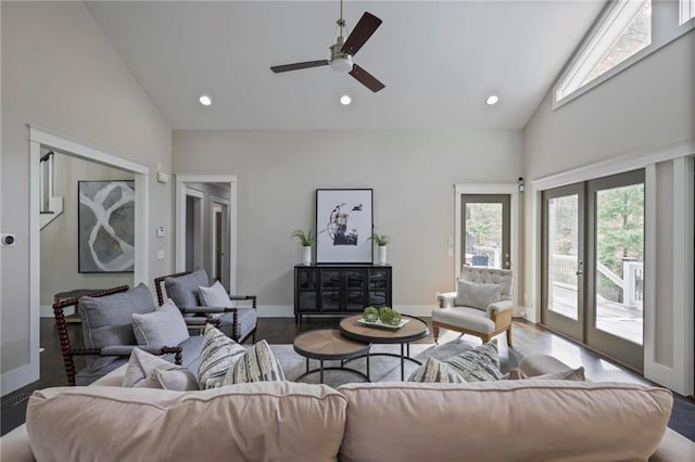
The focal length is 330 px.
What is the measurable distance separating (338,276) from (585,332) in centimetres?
319

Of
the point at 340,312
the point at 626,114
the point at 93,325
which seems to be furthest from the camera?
the point at 340,312

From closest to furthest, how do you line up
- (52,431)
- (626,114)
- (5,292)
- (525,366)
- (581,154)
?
(52,431) < (525,366) < (5,292) < (626,114) < (581,154)

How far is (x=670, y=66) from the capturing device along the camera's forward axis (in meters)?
2.84

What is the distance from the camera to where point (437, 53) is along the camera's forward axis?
412 centimetres

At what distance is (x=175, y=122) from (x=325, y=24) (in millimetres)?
2848

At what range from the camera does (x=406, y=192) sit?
5.24 meters

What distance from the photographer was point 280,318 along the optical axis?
5.16 meters

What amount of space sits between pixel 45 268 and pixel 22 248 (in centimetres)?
302

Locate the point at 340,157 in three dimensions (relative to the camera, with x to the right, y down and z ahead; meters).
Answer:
(-0.11, -1.18, 5.25)

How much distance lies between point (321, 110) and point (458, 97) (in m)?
1.99

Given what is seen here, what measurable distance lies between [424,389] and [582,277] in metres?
3.98

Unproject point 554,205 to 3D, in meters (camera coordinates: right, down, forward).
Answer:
(2.92, -0.36, 4.63)

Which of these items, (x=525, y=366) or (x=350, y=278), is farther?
(x=350, y=278)

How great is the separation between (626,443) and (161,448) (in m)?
1.28

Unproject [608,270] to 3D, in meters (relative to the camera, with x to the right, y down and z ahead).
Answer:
(2.90, 0.44, 3.63)

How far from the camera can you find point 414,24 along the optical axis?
3.82 meters

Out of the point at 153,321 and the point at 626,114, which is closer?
the point at 153,321

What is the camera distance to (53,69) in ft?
10.4

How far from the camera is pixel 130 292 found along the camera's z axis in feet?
8.66

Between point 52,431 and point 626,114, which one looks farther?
point 626,114

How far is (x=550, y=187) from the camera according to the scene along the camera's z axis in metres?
4.56

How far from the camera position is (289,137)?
5.26 m
